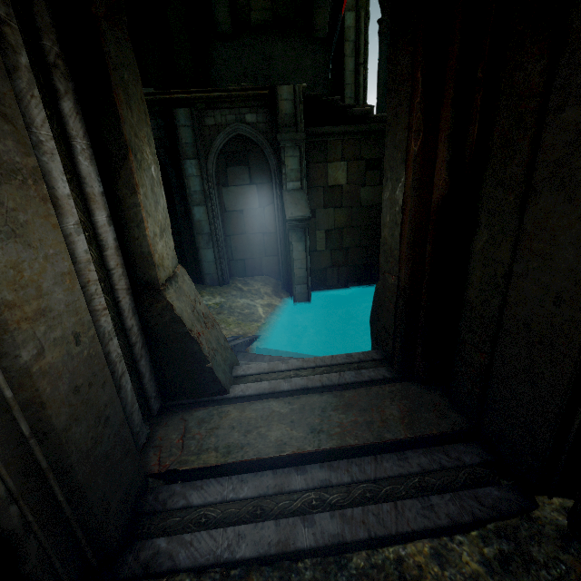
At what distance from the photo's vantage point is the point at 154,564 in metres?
1.57

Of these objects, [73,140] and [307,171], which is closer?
[73,140]

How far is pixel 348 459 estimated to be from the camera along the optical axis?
2.07 m

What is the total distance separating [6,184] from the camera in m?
1.13

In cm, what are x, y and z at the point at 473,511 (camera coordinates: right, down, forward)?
(107, 130, 171)

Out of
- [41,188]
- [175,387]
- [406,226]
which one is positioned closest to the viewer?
[41,188]

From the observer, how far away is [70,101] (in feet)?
5.90

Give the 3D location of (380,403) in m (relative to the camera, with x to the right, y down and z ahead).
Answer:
(0.79, 0.98, 2.53)

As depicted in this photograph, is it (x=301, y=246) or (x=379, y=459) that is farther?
(x=301, y=246)

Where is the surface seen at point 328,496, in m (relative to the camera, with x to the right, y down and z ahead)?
(0.24, 1.33, 1.88)

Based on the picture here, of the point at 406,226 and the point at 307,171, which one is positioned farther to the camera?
the point at 307,171

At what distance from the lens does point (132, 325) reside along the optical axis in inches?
90.7

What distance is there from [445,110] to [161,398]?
332 centimetres

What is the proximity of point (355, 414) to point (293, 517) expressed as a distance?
93cm

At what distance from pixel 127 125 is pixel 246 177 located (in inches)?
290

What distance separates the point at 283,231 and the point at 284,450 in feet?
25.1

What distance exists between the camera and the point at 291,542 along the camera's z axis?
5.32 ft

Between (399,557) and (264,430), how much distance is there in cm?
115

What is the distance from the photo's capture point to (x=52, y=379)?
4.14 feet

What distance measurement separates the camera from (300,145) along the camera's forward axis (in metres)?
8.09

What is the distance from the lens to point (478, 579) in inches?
58.9

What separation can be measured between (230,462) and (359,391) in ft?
4.16

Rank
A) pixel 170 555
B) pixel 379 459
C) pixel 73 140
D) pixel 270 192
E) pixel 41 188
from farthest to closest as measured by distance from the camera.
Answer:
pixel 270 192 > pixel 379 459 > pixel 73 140 > pixel 170 555 > pixel 41 188
